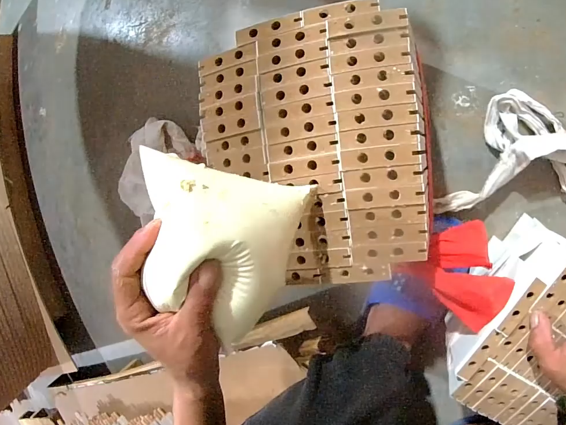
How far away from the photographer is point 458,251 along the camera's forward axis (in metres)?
0.29

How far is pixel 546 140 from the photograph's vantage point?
1.038ft

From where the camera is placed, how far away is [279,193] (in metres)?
0.24

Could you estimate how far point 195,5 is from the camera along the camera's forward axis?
513mm

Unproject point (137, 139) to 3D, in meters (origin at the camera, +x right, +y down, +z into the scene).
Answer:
(-0.231, -0.116, 0.515)

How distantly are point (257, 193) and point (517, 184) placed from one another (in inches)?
13.18

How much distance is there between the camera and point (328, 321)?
18.97 inches

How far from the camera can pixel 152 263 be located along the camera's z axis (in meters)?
0.21

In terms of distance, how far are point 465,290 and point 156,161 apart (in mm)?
264

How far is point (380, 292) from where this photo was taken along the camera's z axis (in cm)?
43.3

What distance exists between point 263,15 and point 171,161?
37.0 cm

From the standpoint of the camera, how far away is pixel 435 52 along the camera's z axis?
387 mm

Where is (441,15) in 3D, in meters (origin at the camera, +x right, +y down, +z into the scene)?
(0.176, -0.261, 0.373)

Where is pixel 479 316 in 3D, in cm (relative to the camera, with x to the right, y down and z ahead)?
(17.2, 9.1, 27.1)

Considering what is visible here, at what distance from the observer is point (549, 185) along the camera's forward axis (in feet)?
1.16
